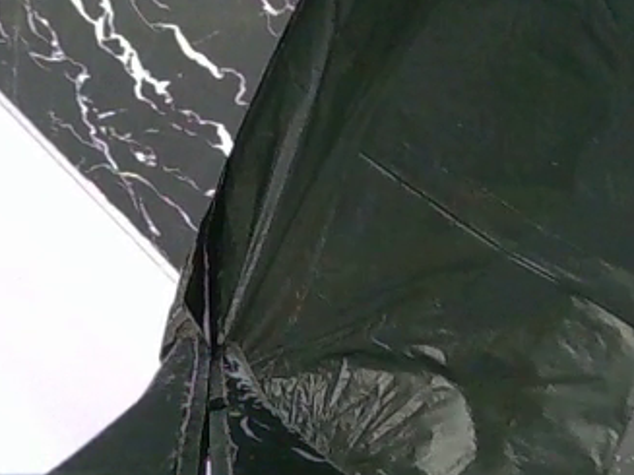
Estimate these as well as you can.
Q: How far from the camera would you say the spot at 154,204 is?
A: That's 56.3 centimetres.
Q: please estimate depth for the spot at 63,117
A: Approximately 59.2 centimetres.
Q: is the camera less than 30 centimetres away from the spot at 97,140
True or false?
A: False.
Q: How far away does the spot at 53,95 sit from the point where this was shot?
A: Approximately 59.3 centimetres.
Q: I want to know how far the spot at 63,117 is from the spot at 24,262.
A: Around 12.4 centimetres.
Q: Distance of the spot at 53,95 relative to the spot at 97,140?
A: 5.9 centimetres
